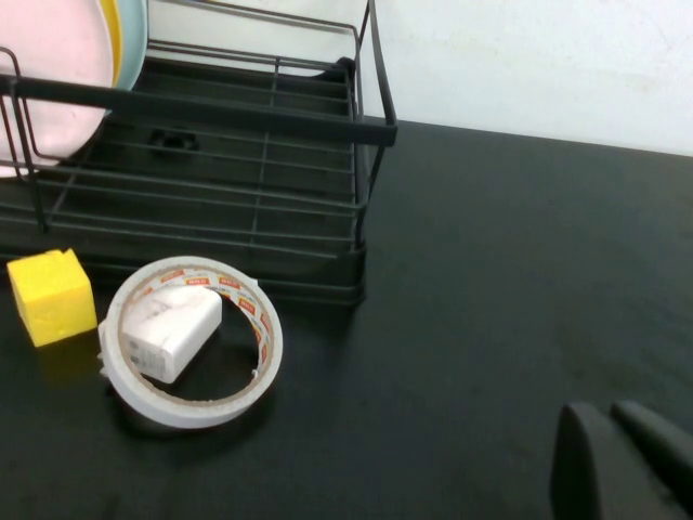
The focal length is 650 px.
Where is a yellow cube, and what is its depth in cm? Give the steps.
Pixel: (51, 286)
Opposite edges: (41, 255), (66, 337)
Size in pixels = sqrt((66 - 41)**2 + (337 - 255)**2) = 86 px
Real size ~ 5.1 cm
Distance = focal length * real size / size in pixels = 650 * 5.1 / 86 = 38.5 cm
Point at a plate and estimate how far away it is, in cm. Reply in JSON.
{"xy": [59, 40], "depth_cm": 46.5}
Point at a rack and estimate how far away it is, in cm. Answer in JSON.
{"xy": [244, 167], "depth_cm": 54.3}
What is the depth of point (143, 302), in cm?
38.1
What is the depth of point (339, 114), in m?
0.64
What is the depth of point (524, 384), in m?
0.43
